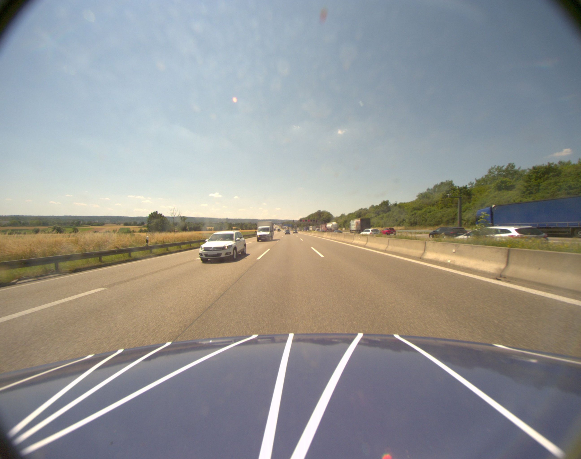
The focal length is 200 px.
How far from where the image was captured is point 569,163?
38.9 m

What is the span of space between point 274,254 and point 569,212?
27.9 meters

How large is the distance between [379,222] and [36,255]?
276 ft

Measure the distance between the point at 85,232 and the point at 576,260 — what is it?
2660cm

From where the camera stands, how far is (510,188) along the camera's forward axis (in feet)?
140

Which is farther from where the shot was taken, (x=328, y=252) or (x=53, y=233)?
(x=53, y=233)

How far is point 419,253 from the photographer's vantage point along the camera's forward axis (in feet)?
31.2

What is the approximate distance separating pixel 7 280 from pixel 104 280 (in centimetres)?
322

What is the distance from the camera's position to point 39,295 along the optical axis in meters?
6.21

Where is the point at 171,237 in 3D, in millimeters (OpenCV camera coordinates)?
(-14867, 651, 25169)

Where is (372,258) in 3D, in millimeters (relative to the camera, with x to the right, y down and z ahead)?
(4180, 1367, 10571)

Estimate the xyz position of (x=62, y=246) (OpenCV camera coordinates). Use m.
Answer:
(-14.54, 0.94, 12.94)

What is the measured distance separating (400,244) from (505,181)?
51.0 meters

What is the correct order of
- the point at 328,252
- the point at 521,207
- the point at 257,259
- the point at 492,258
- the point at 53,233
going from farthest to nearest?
the point at 521,207
the point at 53,233
the point at 328,252
the point at 257,259
the point at 492,258

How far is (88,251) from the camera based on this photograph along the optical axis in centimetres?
1339

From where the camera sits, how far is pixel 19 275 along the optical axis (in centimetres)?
825

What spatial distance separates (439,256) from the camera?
326 inches

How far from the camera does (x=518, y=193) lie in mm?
38260

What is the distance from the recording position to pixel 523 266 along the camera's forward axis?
5290 mm

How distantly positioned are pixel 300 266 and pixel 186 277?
4.64m

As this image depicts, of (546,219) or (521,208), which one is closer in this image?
(546,219)

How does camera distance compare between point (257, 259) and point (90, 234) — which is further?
point (90, 234)

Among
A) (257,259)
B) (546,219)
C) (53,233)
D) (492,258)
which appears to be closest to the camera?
(492,258)
